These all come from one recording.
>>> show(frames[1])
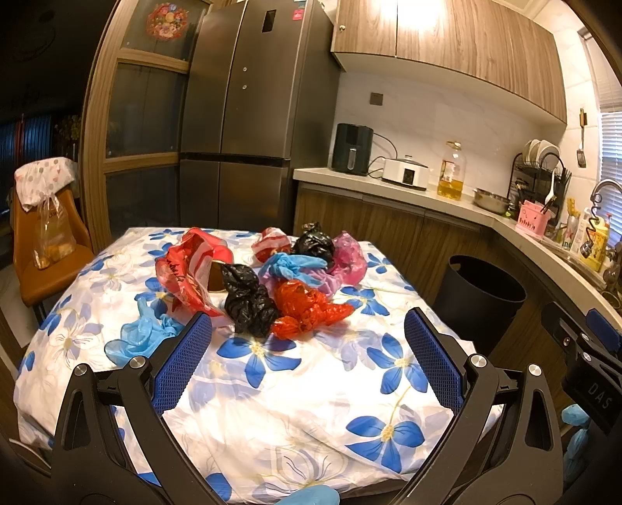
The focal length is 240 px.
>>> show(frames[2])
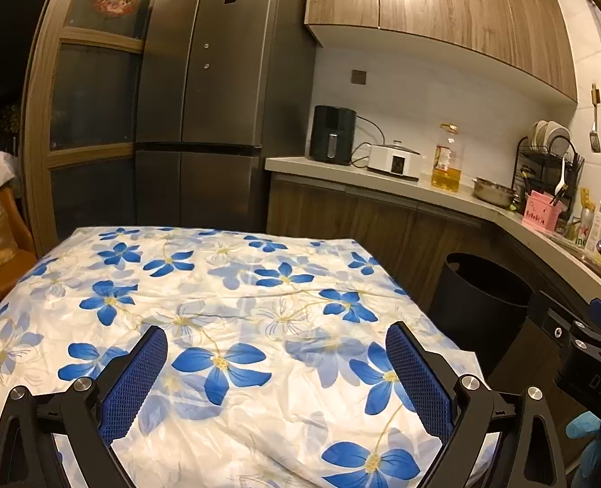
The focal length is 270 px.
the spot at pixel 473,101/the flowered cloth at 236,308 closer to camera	the flowered cloth at 236,308
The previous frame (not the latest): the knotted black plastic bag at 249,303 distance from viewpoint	31 centimeters
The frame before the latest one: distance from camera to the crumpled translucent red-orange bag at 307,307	31 centimeters
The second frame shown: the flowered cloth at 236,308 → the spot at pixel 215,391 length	15 centimeters
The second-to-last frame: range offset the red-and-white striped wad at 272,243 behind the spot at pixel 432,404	23 centimeters
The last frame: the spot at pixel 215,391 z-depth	23 centimeters
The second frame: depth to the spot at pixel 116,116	107 centimeters
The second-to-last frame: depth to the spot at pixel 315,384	25 centimeters
